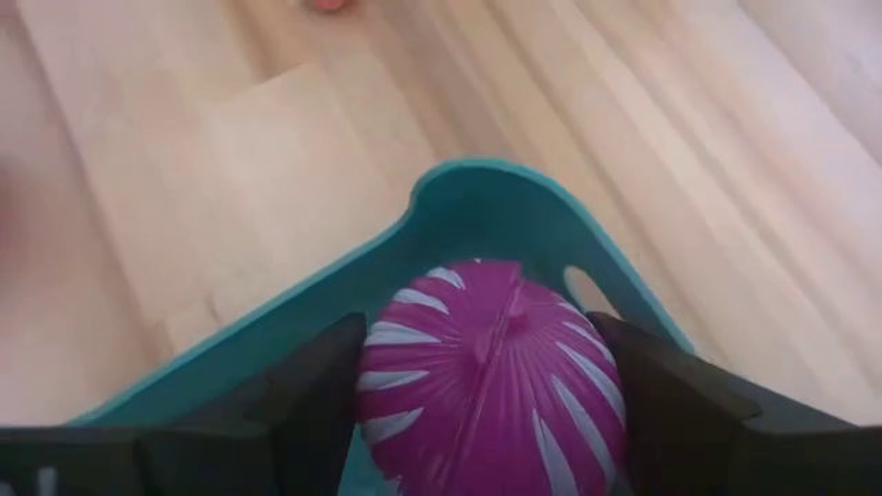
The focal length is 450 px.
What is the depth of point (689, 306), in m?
0.151
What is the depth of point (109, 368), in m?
0.142
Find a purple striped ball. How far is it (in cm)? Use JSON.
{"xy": [491, 404], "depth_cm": 7.4}
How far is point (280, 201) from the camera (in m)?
0.155
